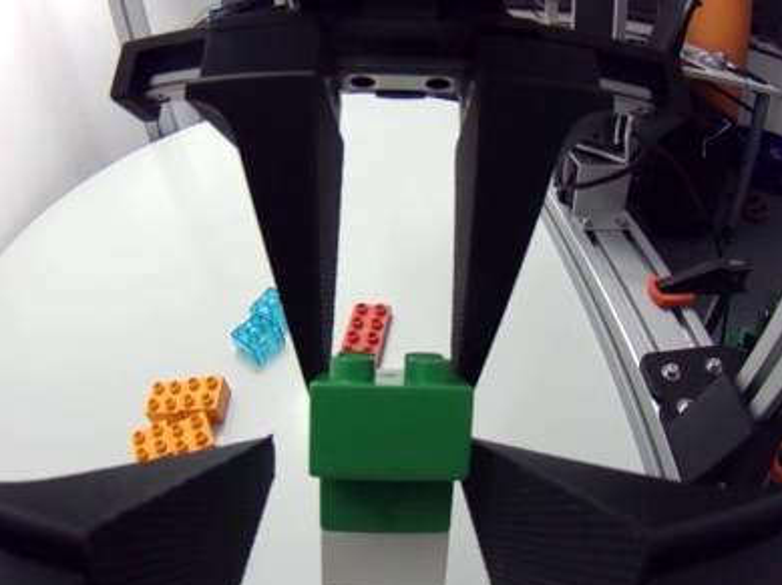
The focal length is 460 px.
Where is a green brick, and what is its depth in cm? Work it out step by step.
Location: (391, 425)
Endpoints: (310, 417), (471, 417)
Span in the image = 471 - 310 = 161 px
Physical span ≈ 3.2 cm
Depth = focal length × physical span / span in the image = 460 × 3.2 / 161 = 9.1 cm
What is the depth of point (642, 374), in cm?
26.2
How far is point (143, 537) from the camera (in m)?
0.059
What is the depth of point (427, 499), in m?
0.098
